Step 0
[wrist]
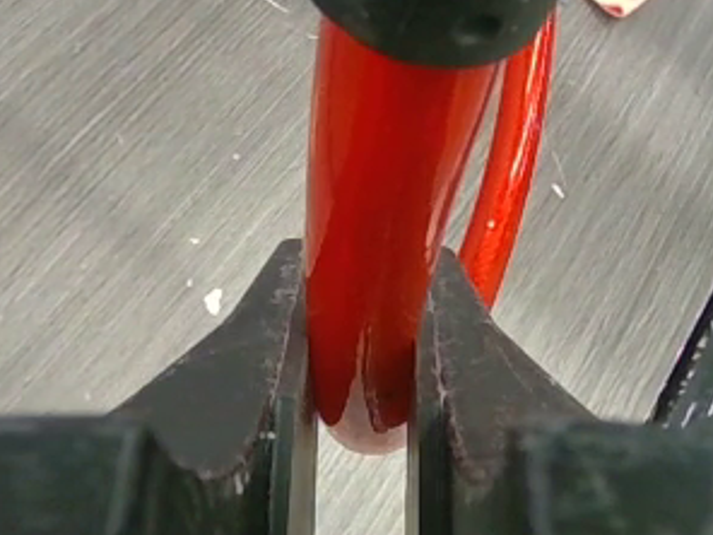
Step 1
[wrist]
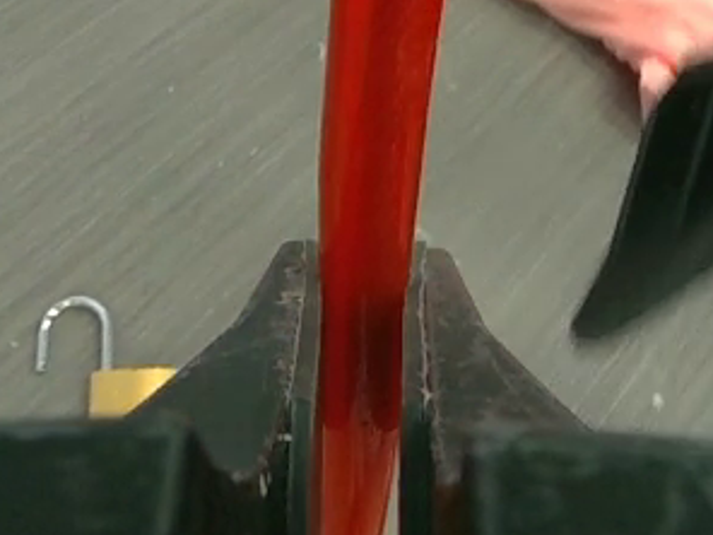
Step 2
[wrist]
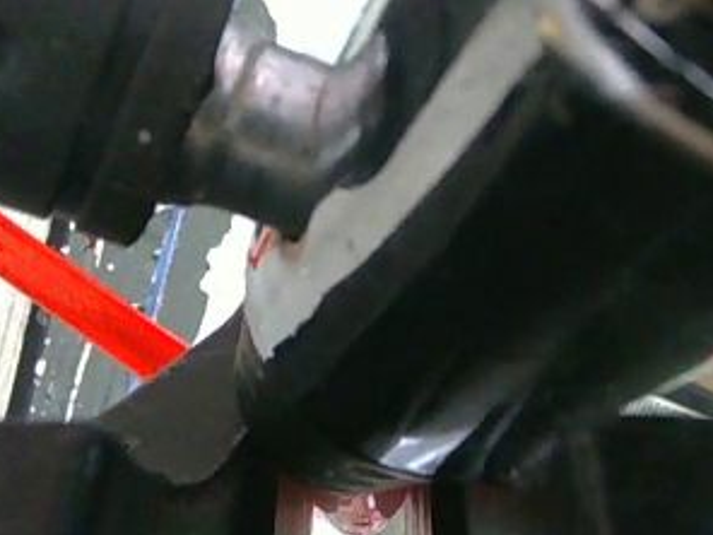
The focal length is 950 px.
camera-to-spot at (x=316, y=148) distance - 6 cm
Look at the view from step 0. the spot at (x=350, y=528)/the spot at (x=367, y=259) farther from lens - the spot at (x=350, y=528)
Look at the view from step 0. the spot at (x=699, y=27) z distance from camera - 54 cm
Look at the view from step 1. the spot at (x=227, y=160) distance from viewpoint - 56 cm
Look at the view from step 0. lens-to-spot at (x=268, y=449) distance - 8 cm
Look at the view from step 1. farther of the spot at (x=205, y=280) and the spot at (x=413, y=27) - the spot at (x=205, y=280)
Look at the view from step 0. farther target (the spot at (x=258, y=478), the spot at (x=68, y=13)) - the spot at (x=68, y=13)
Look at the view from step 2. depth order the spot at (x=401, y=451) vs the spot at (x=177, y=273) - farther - the spot at (x=177, y=273)
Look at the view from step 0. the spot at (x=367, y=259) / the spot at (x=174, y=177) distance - 33 cm
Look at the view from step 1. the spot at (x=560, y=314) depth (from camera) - 57 cm
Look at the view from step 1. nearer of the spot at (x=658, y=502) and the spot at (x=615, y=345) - the spot at (x=658, y=502)
